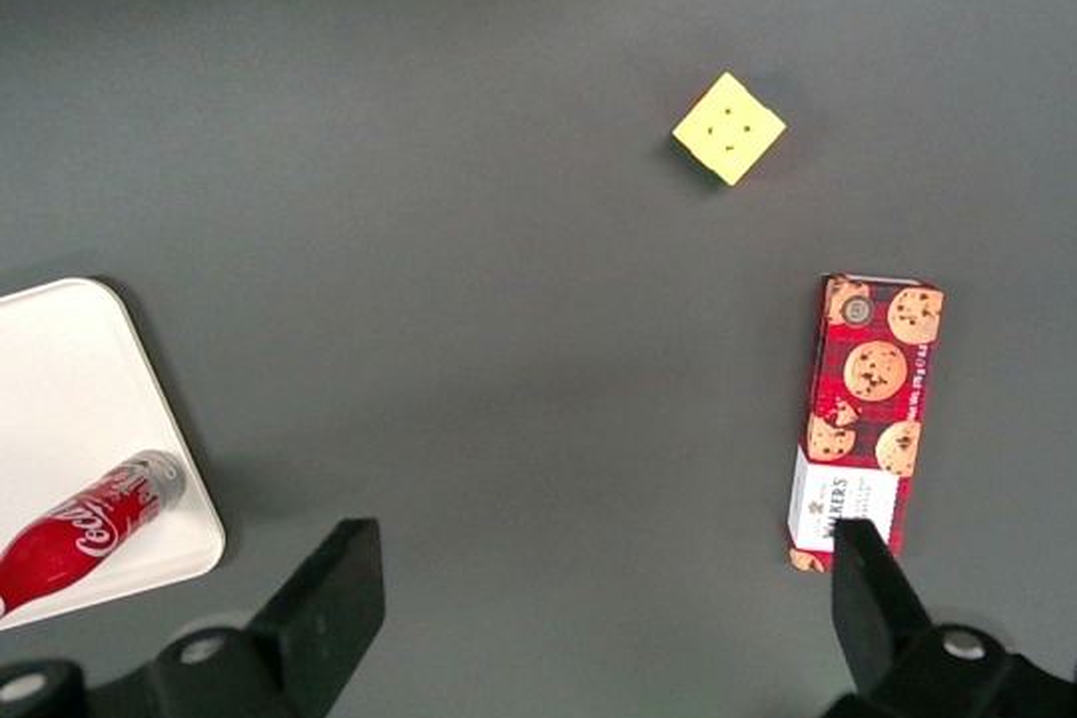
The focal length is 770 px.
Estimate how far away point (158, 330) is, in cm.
61.0
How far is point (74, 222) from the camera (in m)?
0.592
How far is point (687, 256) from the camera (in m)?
0.603
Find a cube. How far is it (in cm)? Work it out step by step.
Location: (730, 128)
Opposite edges: (696, 102), (759, 158)
Size in pixels = sqrt((759 - 696)**2 + (158 - 102)**2) = 84 px
True size ~ 5.8 cm
Depth = focal length * true size / size in pixels = 770 * 5.8 / 84 = 53.2 cm
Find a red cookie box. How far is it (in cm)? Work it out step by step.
Location: (868, 419)
Opposite edges: (807, 417), (919, 434)
Size in pixels = sqrt((919 - 807)**2 + (434 - 417)**2) = 113 px
True size ~ 8.8 cm
Depth = focal length * true size / size in pixels = 770 * 8.8 / 113 = 60.0 cm
